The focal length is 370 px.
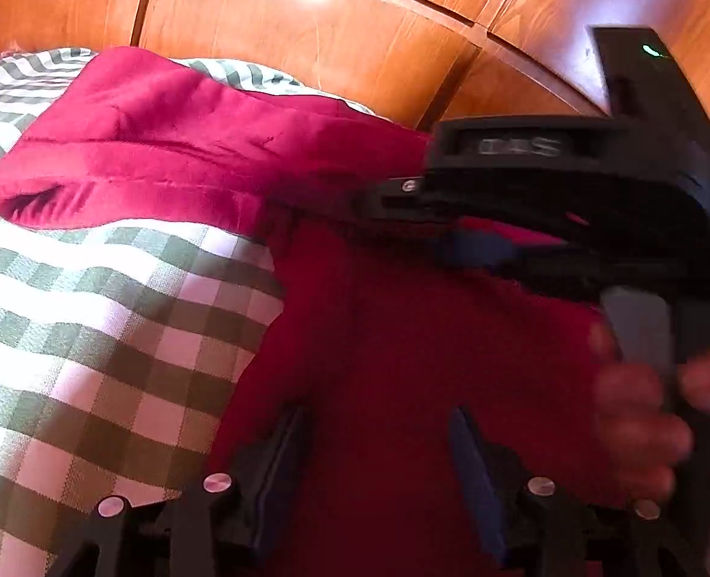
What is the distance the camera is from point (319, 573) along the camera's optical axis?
8.1cm

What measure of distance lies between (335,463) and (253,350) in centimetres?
4.8

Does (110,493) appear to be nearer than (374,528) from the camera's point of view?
Yes

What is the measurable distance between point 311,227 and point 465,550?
0.152 metres

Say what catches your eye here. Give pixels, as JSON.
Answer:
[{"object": "dark red fleece garment", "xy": [194, 148]}, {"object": "green-and-white checked bedspread", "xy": [42, 312]}]

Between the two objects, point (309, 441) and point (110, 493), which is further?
point (309, 441)

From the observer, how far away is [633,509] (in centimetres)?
5.5

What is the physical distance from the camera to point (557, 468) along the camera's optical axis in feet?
0.404

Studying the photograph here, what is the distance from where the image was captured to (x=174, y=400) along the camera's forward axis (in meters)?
0.100

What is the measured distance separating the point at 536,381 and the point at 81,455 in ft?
0.572

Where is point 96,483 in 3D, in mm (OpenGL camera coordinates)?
(-69, -48, -72)

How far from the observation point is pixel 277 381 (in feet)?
0.393

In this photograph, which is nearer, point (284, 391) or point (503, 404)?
point (284, 391)

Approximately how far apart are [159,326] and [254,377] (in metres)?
0.037

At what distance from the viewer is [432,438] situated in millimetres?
121

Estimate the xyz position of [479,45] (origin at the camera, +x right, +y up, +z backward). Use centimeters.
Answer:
(14.6, 30.5, -37.9)

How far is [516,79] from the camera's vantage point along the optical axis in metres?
0.405

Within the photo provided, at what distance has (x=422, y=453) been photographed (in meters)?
0.116
